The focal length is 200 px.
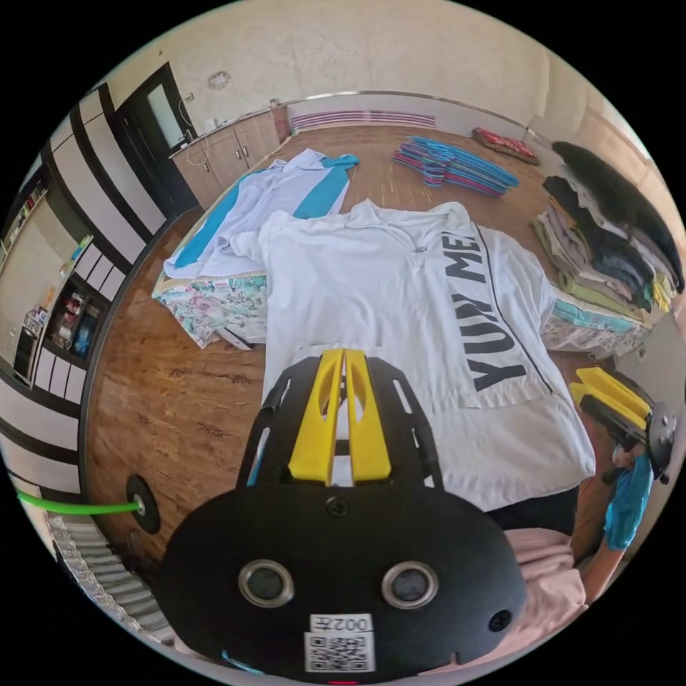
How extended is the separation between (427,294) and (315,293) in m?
0.186

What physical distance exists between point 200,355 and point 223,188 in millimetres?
1625

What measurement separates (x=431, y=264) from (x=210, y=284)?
0.490m

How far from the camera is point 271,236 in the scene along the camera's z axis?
1.137 feet

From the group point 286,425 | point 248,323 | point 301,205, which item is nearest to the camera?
point 286,425

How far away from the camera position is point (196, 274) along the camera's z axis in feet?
1.308

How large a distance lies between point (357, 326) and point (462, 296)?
0.605 feet

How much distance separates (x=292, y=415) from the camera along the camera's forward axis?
0.078m

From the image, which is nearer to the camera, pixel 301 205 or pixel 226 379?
pixel 301 205

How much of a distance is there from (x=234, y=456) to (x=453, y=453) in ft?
2.907

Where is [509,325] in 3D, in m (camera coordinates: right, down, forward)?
(0.260, -0.036, 0.257)

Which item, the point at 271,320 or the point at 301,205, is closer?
the point at 271,320

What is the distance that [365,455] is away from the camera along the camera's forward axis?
0.065 meters

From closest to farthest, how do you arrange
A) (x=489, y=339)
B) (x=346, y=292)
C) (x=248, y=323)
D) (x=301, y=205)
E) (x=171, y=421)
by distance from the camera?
(x=489, y=339) → (x=346, y=292) → (x=301, y=205) → (x=248, y=323) → (x=171, y=421)

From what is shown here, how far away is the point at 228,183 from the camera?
128.0cm

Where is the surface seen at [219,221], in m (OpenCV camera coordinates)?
(-0.408, -0.409, 0.499)

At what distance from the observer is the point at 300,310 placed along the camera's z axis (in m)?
0.329

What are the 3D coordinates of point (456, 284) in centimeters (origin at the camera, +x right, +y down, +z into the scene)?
(18.8, -10.8, 30.5)

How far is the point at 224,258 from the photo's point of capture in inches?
15.66

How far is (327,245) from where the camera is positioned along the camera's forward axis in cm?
36.6

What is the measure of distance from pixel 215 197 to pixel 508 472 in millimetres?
2482

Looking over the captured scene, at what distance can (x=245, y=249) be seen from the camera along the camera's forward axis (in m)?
0.368

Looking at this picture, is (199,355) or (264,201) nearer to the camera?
(264,201)
